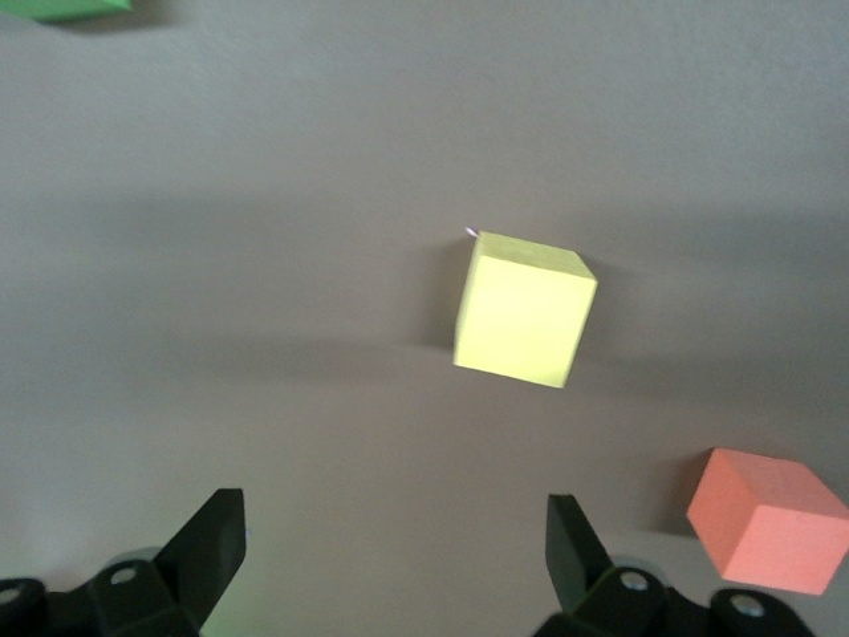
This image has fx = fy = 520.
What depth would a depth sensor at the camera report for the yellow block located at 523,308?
260 mm
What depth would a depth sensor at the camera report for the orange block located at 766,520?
300 mm
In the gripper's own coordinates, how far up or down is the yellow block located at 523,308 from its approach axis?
Up by 61 mm
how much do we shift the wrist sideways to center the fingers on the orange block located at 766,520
Right by 209 mm
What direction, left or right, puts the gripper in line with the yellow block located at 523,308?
Right
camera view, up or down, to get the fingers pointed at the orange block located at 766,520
Down
